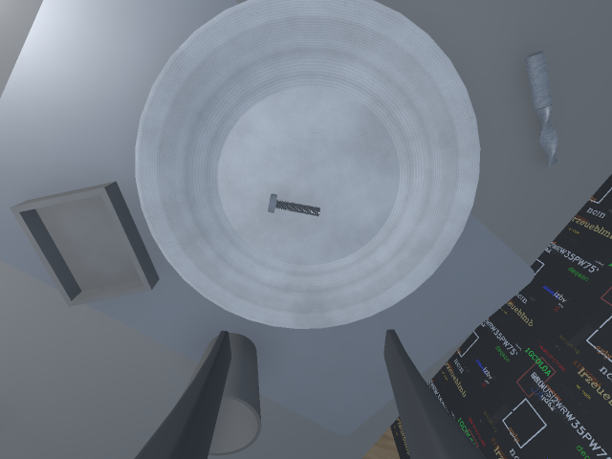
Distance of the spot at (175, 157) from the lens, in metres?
0.242 metres
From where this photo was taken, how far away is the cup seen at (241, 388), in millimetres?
262 millimetres
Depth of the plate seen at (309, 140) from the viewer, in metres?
0.253 metres
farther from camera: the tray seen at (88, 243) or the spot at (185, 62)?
the tray seen at (88, 243)
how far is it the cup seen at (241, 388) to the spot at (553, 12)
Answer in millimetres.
363 millimetres
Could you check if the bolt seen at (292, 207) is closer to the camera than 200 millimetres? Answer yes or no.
no
